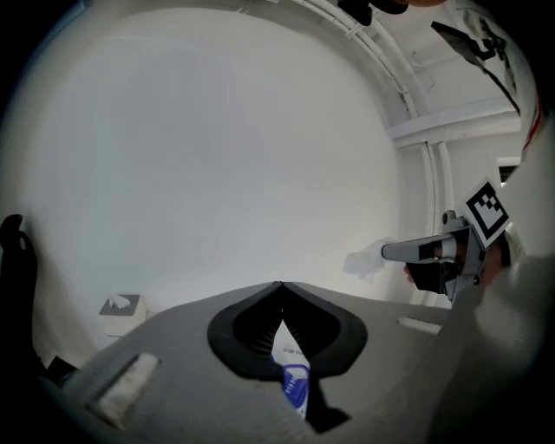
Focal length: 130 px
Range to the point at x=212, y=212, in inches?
About 14.3 inches
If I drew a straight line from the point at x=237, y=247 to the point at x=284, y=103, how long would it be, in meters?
About 0.605 meters
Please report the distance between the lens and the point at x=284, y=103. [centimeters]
About 44.8 centimeters
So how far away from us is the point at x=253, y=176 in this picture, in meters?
About 0.412 meters
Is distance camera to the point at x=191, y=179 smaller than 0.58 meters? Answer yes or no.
Yes
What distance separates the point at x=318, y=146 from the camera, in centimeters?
About 52.8 centimeters
